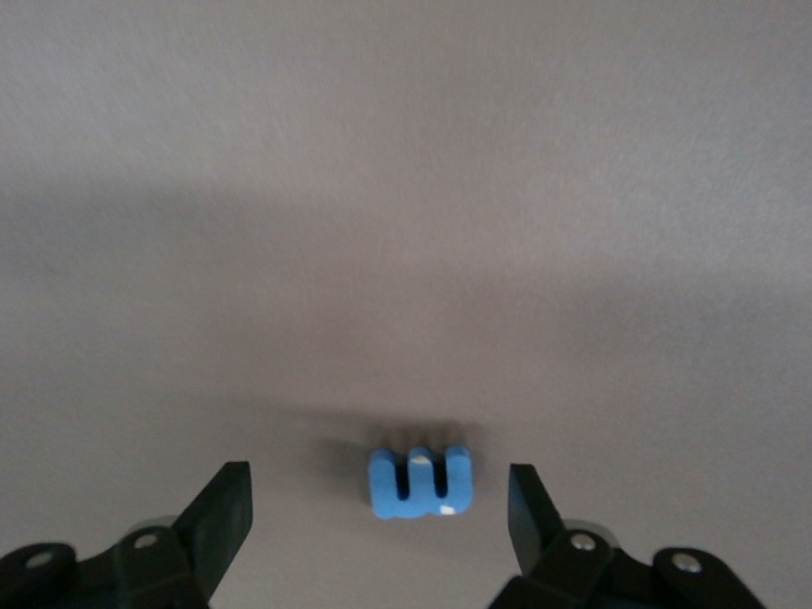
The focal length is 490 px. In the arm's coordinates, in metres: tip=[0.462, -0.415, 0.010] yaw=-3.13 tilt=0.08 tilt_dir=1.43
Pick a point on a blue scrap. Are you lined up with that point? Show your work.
Blue scrap: pixel (410, 487)
Where the gripper would land: (381, 480)
Error right in the image ≈ 0.010 m
Error up in the image ≈ -0.003 m
Image right, in the arm's axes = (cos(yaw), sin(yaw)) = (cos(-3.13), sin(-3.13)) = (-1.000, -0.012)
Image up, in the arm's axes = (-sin(yaw), cos(yaw)) = (0.012, -1.000)
Move = error right × image right + error up × image up = 0.010 × (-1.000, -0.012) + (-0.003) × (0.012, -1.000) = (-0.010, 0.003) m
Target = tip + move = (0.462, -0.415) + (-0.010, 0.003) = (0.452, -0.412) m
Length of the move = √((-0.010)² + 0.003²) = 0.010 m
Lined up (within 0.02 m)? 0.010 < 0.02, so yes
